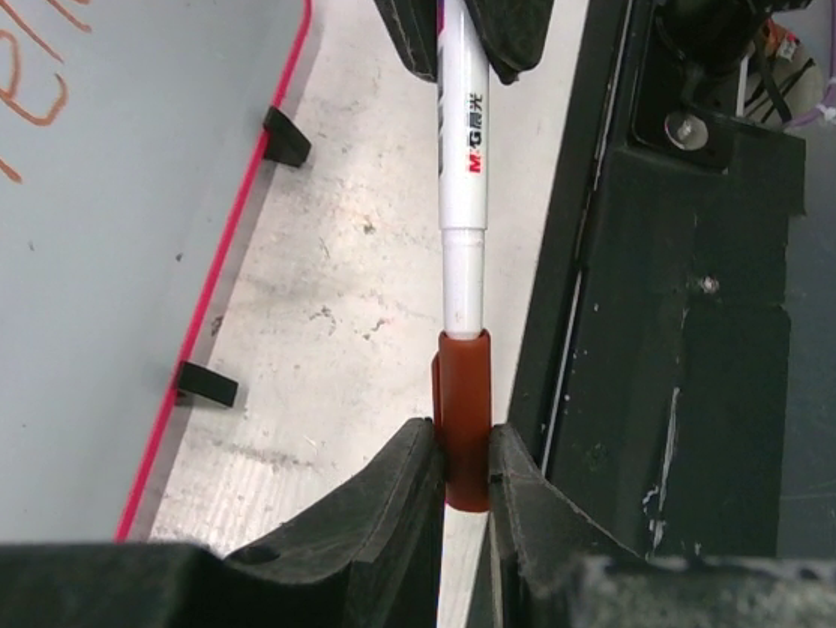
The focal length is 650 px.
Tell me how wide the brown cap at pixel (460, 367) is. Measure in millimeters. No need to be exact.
Around 12 mm.

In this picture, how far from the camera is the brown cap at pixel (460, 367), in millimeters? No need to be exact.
Around 134 mm.

